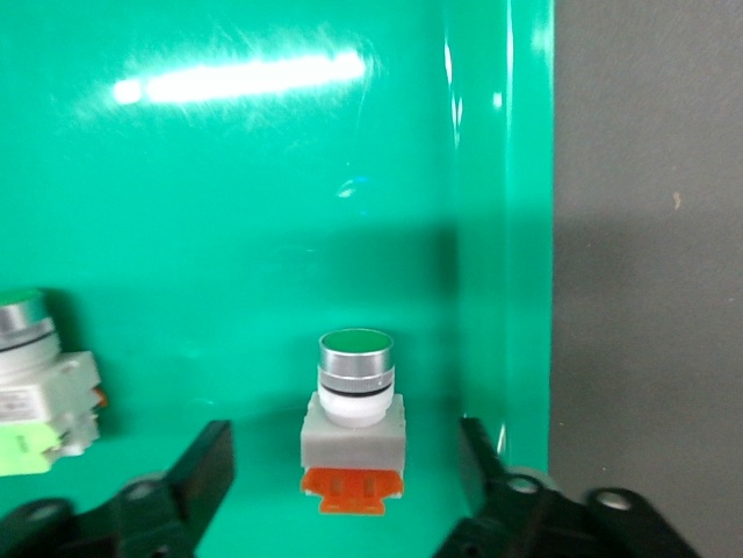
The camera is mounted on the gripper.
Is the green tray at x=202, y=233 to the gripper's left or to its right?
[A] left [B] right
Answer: A
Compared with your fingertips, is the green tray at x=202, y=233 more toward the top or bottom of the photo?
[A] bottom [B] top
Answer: B
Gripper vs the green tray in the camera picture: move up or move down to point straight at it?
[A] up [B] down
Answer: A
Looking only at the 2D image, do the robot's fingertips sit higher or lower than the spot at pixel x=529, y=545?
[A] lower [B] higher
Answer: B
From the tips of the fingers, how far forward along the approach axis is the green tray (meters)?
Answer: 0.008 metres.
